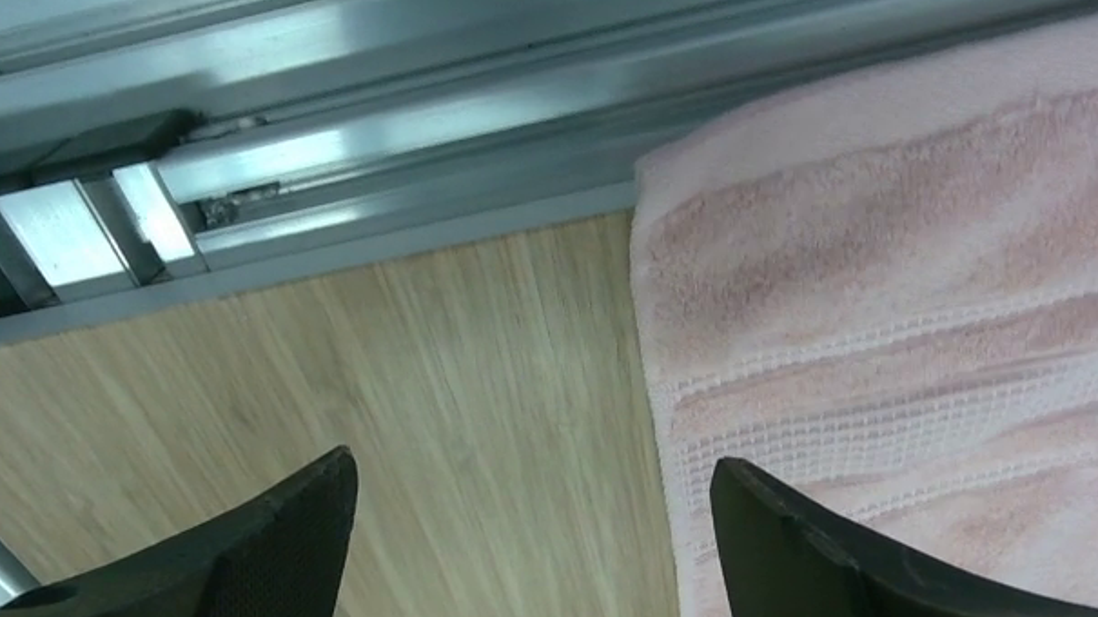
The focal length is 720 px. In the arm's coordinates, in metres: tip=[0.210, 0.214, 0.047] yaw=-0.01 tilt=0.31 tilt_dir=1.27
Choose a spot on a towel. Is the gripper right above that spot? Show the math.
Towel: pixel (882, 260)
Going straight down, the gripper lands at: (527, 362)
Offset right in the picture: about 0.086 m
Offset up in the picture: about 0.026 m
Picture right, in the arm's axes = (cos(yaw), sin(yaw)) = (cos(-0.01), sin(-0.01)) = (1.000, -0.010)
Picture up, in the arm's axes = (-sin(yaw), cos(yaw)) = (0.010, 1.000)
Move = offset right * picture right + offset up * picture up = 0.086 * (1.000, -0.010) + 0.026 * (0.010, 1.000) = (0.086, 0.025) m
Goal = tip + move = (0.210, 0.214) + (0.086, 0.025) = (0.296, 0.239) m
Length of the move = sqrt(0.086^2 + 0.025^2) = 0.090 m
Lined up (within 0.02 m)? 0.090 >= 0.02, so no
